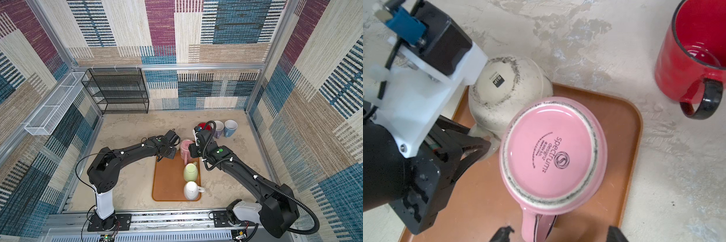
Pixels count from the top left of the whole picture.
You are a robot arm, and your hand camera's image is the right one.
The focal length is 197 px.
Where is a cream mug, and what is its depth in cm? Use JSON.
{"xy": [510, 84], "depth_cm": 20.1}
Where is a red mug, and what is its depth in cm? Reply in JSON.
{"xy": [717, 44], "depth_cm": 24.1}
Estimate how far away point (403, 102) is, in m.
0.132
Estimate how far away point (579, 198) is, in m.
0.135
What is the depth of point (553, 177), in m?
0.145
